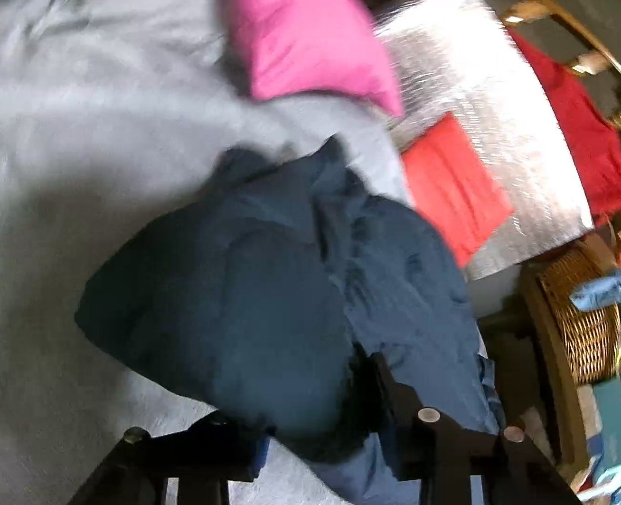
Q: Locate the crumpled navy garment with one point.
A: (249, 293)
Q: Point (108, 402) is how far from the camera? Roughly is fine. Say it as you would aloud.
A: Ten centimetres.
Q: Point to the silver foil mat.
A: (477, 103)
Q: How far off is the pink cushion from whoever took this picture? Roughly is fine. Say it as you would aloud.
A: Thirty centimetres.
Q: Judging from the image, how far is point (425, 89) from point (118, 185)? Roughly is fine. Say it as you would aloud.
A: Ninety-four centimetres.
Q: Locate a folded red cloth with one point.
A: (454, 189)
